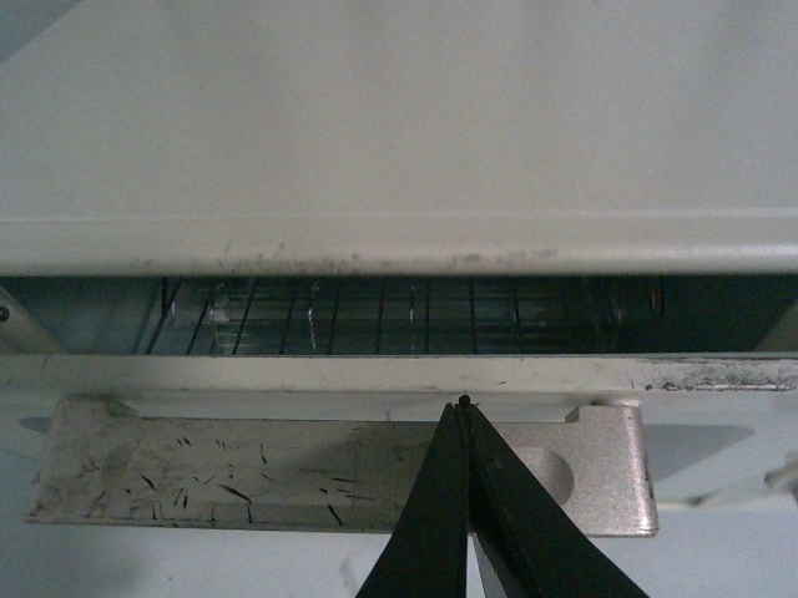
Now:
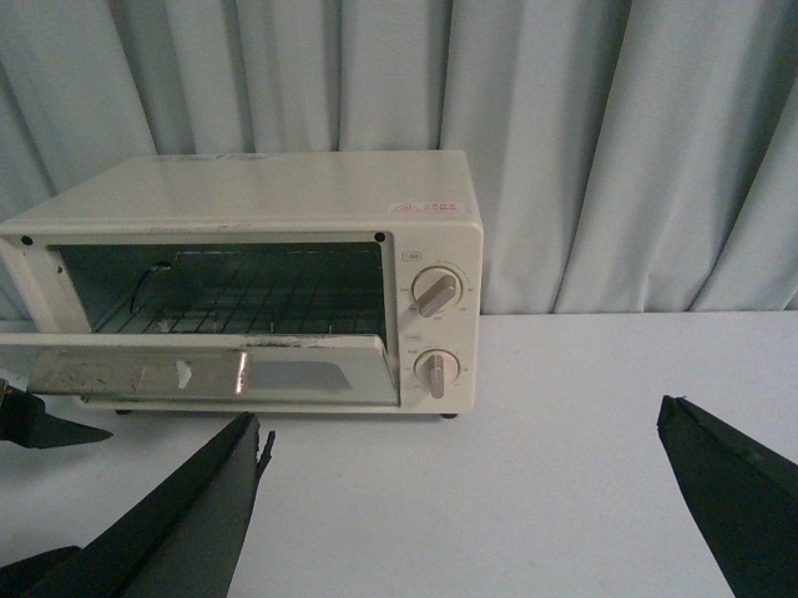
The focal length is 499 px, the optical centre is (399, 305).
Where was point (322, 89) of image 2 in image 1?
out of view
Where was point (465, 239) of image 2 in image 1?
out of view
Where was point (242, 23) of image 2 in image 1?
out of view
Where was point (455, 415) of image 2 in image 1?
out of view
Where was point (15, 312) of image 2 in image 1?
out of view
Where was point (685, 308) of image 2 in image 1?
out of view
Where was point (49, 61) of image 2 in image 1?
out of view
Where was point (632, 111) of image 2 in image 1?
out of view
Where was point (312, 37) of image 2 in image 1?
out of view
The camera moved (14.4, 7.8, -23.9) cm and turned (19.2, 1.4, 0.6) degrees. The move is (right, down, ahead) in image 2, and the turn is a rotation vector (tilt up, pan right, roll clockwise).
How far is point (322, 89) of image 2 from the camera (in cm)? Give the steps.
Same point in image 1: out of view, so can't triangulate
Depth: about 46.5 cm
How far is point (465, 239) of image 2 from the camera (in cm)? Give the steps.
Same point in image 1: out of view, so can't triangulate
Depth: about 32.5 cm
